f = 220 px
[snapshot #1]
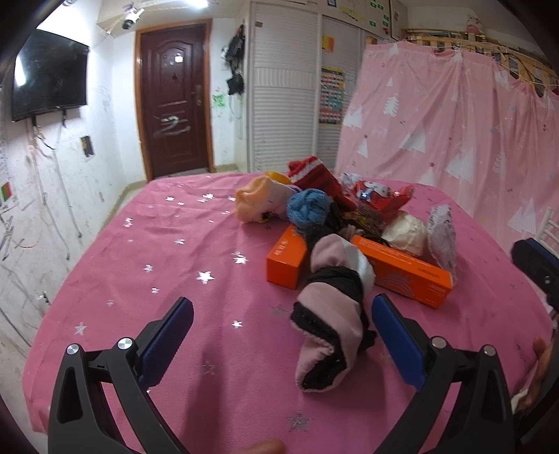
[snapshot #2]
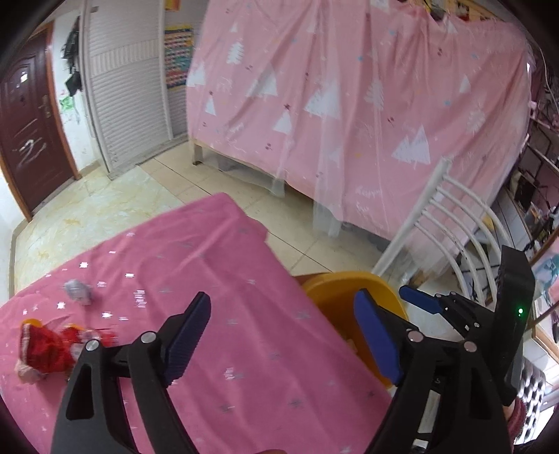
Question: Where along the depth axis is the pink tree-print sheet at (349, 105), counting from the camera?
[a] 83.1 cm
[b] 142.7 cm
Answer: [a]

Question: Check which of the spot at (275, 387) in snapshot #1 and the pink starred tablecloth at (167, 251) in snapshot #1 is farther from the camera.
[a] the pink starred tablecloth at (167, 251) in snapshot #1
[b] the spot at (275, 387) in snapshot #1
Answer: [a]

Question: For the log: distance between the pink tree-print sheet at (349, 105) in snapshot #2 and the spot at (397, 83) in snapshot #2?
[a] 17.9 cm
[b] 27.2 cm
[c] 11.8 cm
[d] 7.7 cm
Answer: [b]

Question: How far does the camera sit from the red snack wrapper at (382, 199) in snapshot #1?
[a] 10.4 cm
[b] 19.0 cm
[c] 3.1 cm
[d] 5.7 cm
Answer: [b]

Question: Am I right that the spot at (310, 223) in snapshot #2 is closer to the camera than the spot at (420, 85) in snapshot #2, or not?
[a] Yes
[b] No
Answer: [b]

